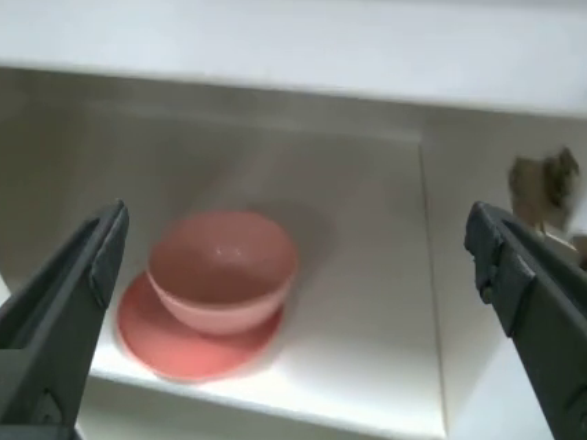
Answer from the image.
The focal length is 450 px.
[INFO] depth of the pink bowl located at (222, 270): 46 cm
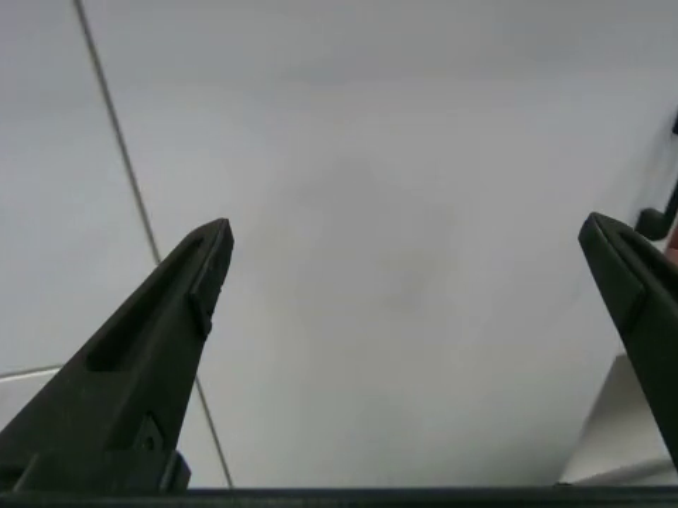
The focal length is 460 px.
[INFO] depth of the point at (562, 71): 26 cm
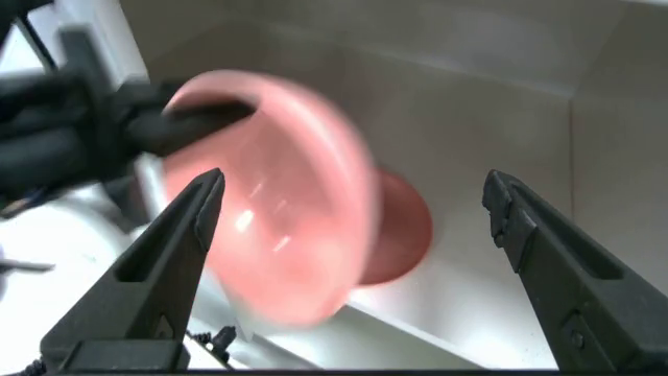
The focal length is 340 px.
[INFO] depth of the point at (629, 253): 27 cm
